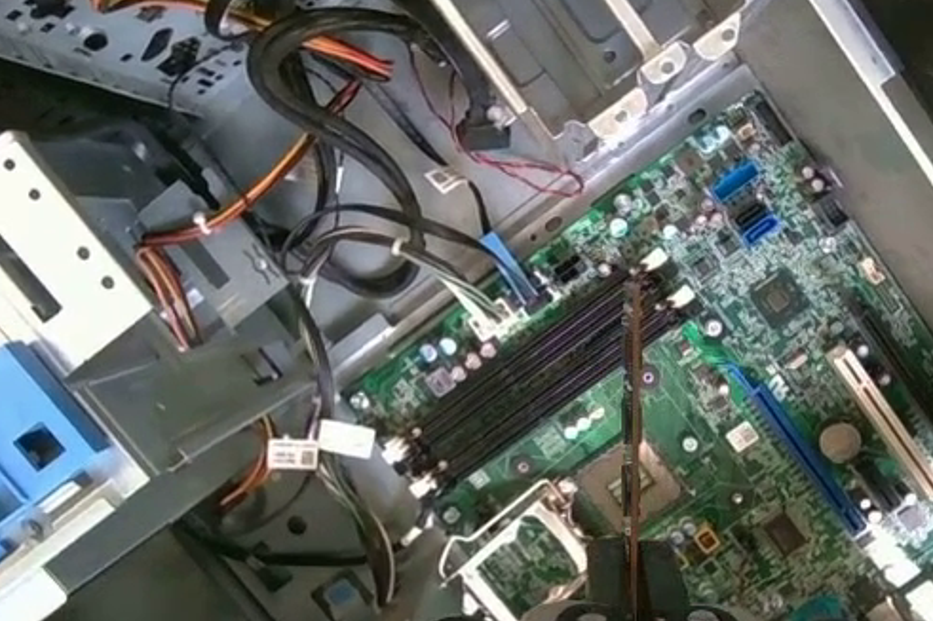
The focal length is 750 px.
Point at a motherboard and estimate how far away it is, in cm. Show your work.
Pixel: (823, 458)
Endpoints: (457, 577), (901, 290)
Apparent span = √((901 - 457)² + (577 - 290)²) = 529 px
Actual span ≈ 24.8 cm
Depth = focal length · actual span / apparent span = 750 · 24.8 / 529 = 35.2 cm
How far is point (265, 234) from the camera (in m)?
0.307
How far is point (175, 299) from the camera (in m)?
0.311
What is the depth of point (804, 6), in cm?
20.4
